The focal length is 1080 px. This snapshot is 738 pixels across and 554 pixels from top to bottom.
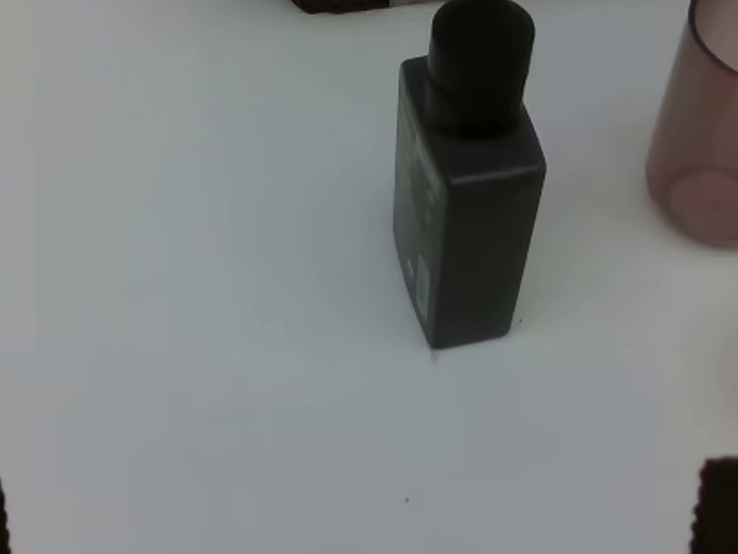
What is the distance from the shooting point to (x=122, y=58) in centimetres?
53.0

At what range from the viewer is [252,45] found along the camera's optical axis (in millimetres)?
537

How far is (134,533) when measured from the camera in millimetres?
385

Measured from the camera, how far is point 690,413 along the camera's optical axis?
420mm

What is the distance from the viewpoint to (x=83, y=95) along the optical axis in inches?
20.22

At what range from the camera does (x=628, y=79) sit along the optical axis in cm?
52.7

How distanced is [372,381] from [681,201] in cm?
14.8

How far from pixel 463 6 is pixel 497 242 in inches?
3.38

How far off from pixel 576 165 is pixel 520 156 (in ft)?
0.48

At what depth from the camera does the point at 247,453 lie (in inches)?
15.92

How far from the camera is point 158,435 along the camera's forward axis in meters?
0.41

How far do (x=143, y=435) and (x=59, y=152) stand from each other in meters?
0.15

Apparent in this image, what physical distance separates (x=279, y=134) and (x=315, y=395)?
140 mm

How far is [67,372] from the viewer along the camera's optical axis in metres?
0.42

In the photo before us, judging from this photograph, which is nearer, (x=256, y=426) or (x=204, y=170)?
(x=256, y=426)

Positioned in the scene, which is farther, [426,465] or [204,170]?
[204,170]

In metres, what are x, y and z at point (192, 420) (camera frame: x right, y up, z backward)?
(-0.067, -0.054, -0.412)

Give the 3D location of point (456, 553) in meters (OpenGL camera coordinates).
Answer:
(0.030, -0.095, -0.384)

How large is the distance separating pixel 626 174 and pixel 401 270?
0.12 metres

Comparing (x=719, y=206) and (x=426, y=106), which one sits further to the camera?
(x=719, y=206)

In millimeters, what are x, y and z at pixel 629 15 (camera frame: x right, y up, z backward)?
(131, 133, -555)
